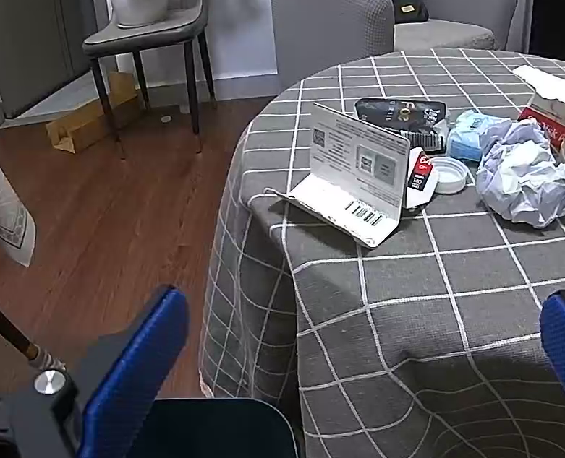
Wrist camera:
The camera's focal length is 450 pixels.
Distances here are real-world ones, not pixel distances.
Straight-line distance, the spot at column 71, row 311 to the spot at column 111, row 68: 1340 mm.
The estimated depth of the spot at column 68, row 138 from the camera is 1611 mm.
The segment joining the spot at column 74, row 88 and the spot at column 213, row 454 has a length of 2457 mm.
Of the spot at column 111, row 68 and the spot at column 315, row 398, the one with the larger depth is the spot at column 111, row 68.
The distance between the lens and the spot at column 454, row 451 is 253 mm.
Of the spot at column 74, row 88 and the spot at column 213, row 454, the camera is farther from the spot at column 74, row 88.
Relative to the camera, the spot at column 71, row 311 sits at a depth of 949 mm.
